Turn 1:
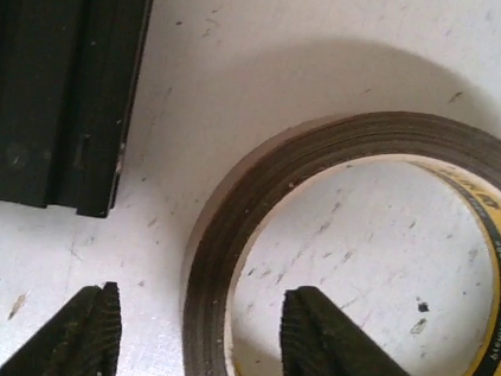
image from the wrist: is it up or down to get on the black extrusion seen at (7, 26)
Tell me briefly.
Up, in its own frame.
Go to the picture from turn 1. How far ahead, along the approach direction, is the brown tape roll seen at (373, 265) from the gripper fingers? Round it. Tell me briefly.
Looks like 3 cm.
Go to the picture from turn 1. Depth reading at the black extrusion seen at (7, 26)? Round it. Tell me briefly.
That's 10 cm.
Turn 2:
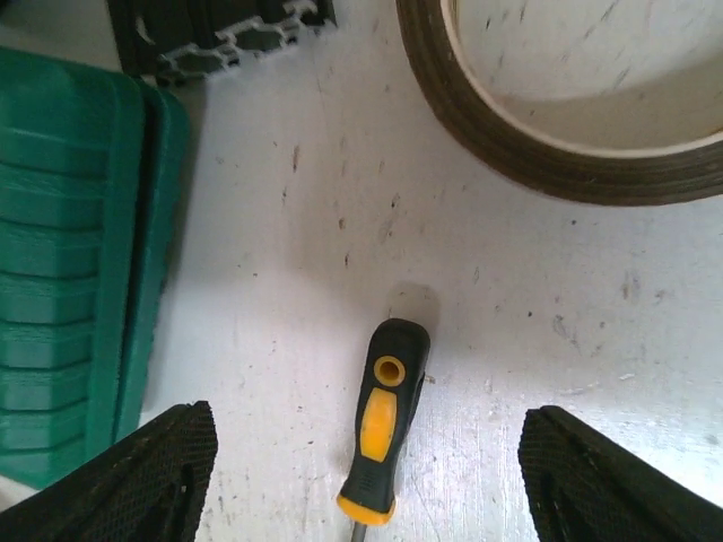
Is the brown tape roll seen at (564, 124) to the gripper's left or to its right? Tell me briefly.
right
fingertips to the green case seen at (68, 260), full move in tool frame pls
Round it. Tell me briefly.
8 cm to the left, 3 cm up and 3 cm forward in the gripper frame.
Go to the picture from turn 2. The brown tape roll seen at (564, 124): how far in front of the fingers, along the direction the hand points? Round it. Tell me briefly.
Something like 4 cm.
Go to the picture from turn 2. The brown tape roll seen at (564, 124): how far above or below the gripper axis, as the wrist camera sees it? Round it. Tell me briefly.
About 6 cm up.
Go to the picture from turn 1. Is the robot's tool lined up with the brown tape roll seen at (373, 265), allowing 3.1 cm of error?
Nope
